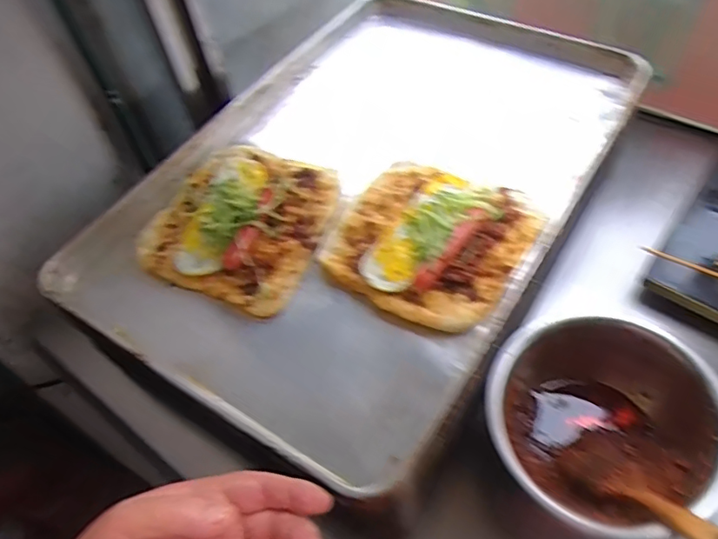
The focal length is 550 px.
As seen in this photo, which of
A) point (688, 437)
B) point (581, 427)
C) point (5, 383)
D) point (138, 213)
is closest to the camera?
point (688, 437)

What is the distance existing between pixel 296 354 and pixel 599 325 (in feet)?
0.892

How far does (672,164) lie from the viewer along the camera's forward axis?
0.734 m

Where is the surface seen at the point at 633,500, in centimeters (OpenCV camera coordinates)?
(21.7, 18.3, 42.7)

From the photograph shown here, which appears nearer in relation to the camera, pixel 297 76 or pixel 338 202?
pixel 338 202

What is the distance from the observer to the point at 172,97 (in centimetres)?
73.9

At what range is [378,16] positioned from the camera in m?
0.790

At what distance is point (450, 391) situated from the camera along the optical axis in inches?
16.53

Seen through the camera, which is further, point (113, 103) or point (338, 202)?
point (113, 103)

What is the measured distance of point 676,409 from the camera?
1.533 feet

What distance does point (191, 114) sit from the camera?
0.684 meters

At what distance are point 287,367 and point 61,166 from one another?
1.384 ft

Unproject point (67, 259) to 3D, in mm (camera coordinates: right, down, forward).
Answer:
(-285, -10, 554)

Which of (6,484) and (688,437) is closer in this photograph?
(688,437)

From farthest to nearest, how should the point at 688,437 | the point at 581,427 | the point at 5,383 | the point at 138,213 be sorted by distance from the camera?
the point at 5,383
the point at 138,213
the point at 581,427
the point at 688,437

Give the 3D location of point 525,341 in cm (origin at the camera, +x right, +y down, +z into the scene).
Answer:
(15.2, 6.5, 49.5)

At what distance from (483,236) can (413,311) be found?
104 mm

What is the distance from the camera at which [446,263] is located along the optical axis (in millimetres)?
501

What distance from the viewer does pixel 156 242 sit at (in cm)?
57.7

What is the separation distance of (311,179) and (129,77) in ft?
0.839

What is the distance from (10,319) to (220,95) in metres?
0.365

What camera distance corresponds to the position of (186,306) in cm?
52.5

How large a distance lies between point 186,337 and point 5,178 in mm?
305
